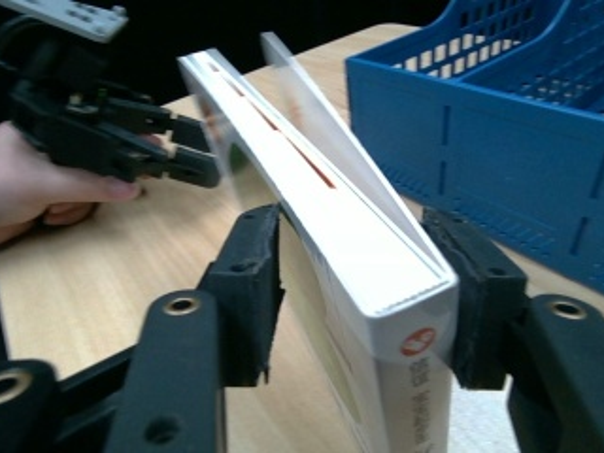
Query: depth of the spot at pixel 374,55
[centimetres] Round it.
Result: It's 28cm away.
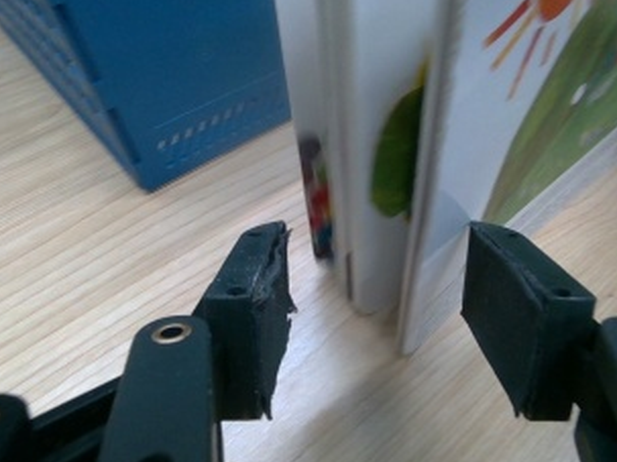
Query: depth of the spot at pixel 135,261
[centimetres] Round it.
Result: It's 17cm away.
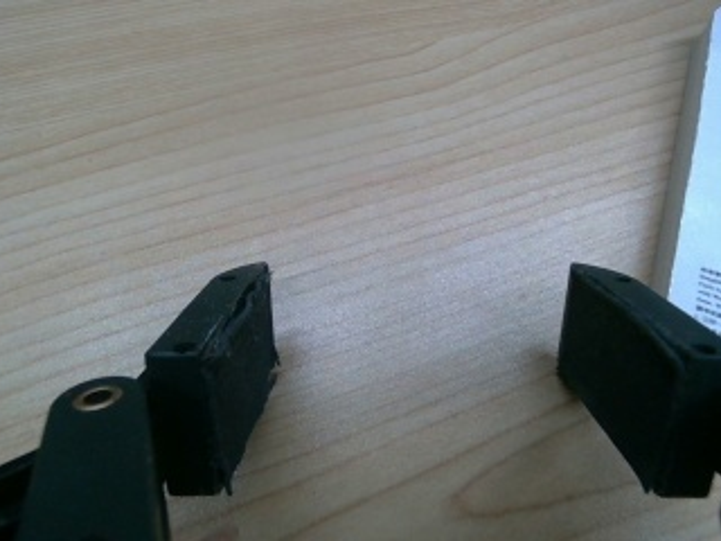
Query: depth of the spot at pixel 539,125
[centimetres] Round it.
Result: It's 14cm away.
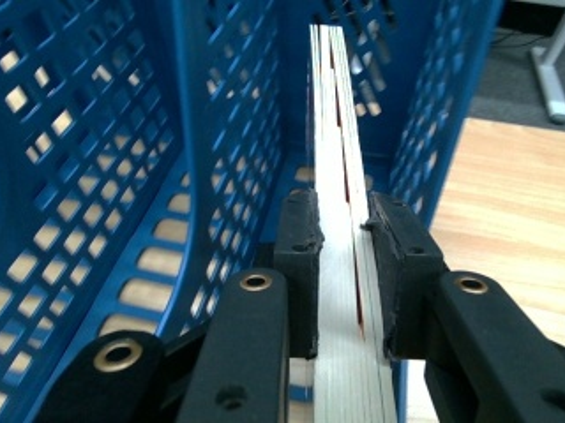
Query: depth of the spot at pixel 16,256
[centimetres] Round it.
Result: It's 17cm away.
